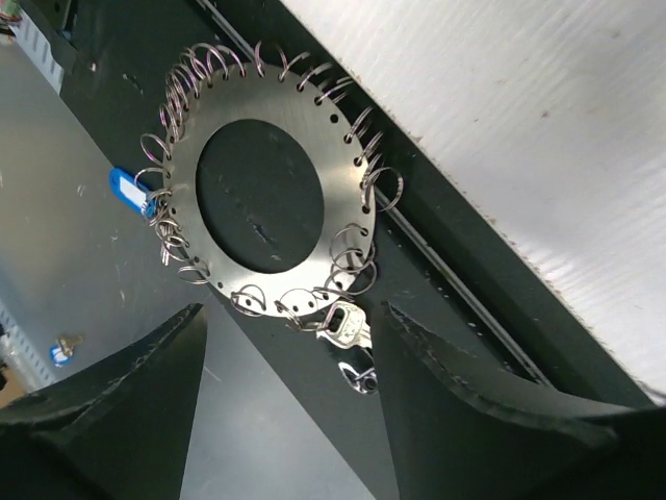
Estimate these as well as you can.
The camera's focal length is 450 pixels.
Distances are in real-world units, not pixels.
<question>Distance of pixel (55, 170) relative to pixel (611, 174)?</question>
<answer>0.370 m.</answer>
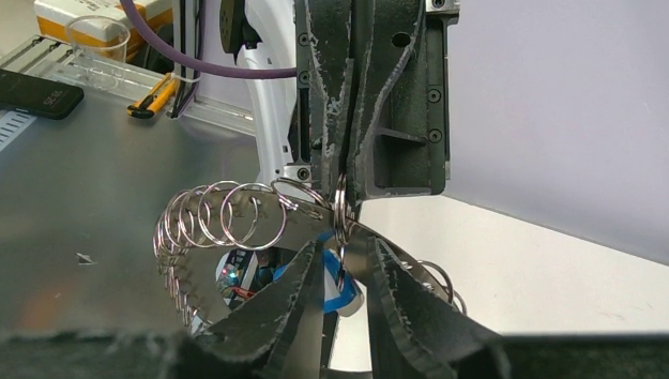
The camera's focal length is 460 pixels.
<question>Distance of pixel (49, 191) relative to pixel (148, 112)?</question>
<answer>0.188 m.</answer>
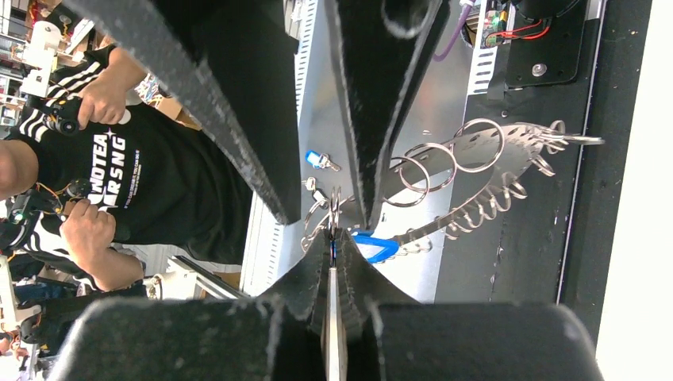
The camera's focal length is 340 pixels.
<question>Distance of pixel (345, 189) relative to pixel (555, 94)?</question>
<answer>0.312 m.</answer>
